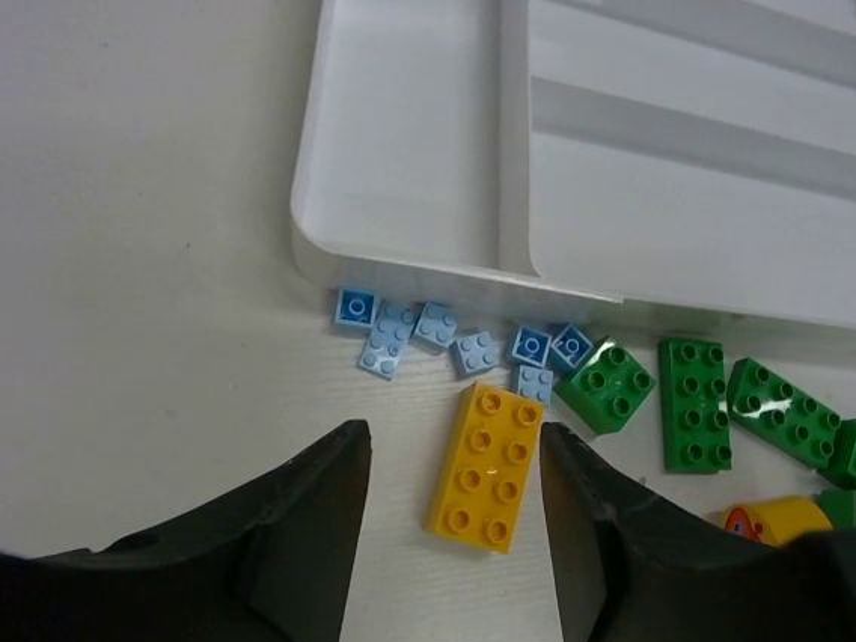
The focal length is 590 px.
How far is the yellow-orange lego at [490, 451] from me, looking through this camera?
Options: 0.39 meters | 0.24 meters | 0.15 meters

0.24 meters

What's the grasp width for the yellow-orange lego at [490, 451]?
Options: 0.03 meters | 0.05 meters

0.03 meters

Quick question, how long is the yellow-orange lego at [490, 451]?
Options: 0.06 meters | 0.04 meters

0.06 meters

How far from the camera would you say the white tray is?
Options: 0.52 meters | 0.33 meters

0.33 meters

